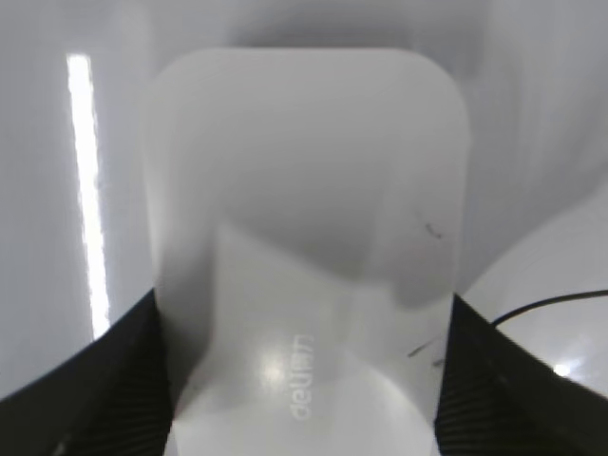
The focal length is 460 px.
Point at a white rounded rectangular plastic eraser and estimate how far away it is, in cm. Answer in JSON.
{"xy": [305, 168], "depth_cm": 9.0}
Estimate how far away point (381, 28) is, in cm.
10.5
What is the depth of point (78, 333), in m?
0.154
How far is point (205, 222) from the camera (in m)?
0.093
